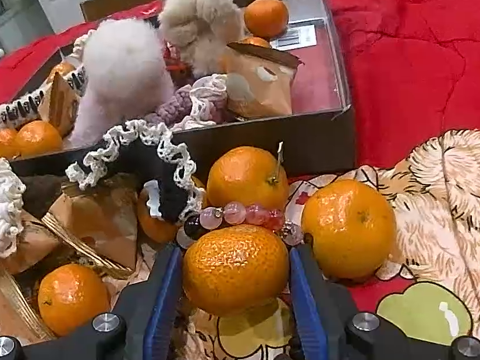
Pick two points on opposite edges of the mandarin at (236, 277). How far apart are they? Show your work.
Physical span ≈ 3.0 cm
Opposite edges: (228, 227), (243, 313)
Span in the image = √((243 - 228)² + (313 - 227)²) = 87 px
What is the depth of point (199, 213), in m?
0.133
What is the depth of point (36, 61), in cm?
53.1
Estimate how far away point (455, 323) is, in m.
0.108
